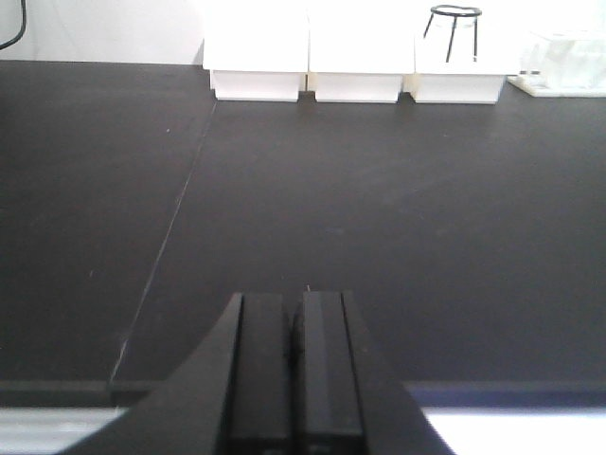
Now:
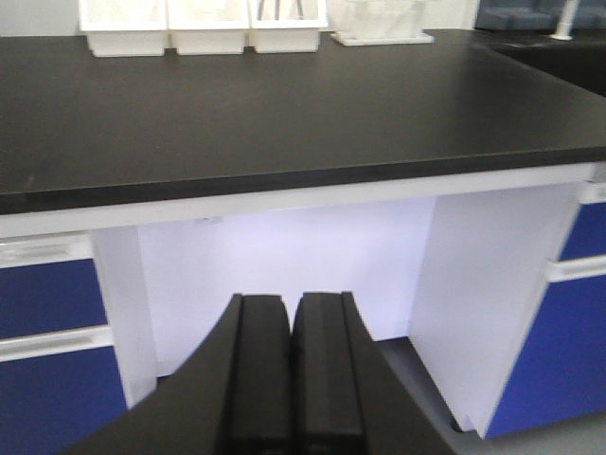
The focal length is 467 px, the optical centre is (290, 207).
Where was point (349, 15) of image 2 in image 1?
[539, 55]
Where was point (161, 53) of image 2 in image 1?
[295, 98]
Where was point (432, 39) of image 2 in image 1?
out of view
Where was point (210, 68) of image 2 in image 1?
[360, 126]
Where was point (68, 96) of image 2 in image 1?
[183, 165]
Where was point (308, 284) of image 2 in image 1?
hidden
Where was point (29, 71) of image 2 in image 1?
[139, 118]
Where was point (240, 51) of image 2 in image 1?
[395, 100]
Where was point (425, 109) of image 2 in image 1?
out of view
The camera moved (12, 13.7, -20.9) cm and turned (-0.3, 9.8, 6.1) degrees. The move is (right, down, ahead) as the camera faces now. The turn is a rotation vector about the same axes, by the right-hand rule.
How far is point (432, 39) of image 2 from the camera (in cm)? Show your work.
Match in image 1: out of view, so can't triangulate
Depth by eye ≈ 110.4 cm
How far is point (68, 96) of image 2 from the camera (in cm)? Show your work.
Match in image 1: (183, 165)
Lens distortion: small
Corrected for the turn = (183, 165) rotated by (0.3, -9.8, -6.1) degrees = (90, 177)
Disparity in y = 177 - 96 = 81 px
Pixels from centre = 177 - 207 = -30 px
Depth = (focal length × move down - pixels from centre × move ahead) / disparity = (467 × 13.7 - (-30) × (-20.9)) / 81 = (6397.9 - 627) / 81 = 5770.9 / 81 = 71.2 cm
